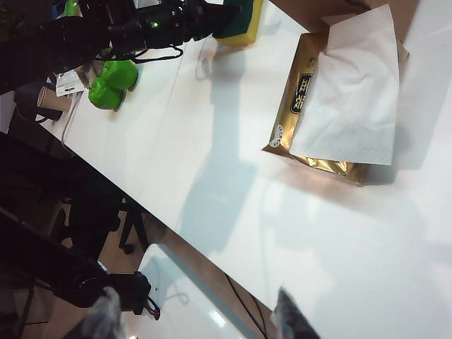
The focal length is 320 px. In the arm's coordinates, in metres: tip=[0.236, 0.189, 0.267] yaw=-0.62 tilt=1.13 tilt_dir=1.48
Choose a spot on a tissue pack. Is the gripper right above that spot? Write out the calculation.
Tissue pack: at (338, 105)
Where the gripper would land: (447, 294)
Offset right in the image ≈ -0.039 m
Offset up in the image ≈ 0.156 m
Image right, in the arm's axes = (cos(yaw), sin(yaw)) = (cos(-0.62), sin(-0.62)) = (0.814, -0.581)
Image up, in the arm's axes = (-sin(yaw), cos(yaw)) = (0.581, 0.814)
Move = offset right × image right + offset up × image up = -0.039 × (0.814, -0.581) + 0.156 × (0.581, 0.814) = (0.059, 0.150) m
Goal = tip + move = (0.236, 0.189) + (0.059, 0.150) = (0.295, 0.339) m
Length of the move = √(0.059² + 0.150²) = 0.161 m
Lined up (within 0.02 m)? 0.161 ≥ 0.02, so no
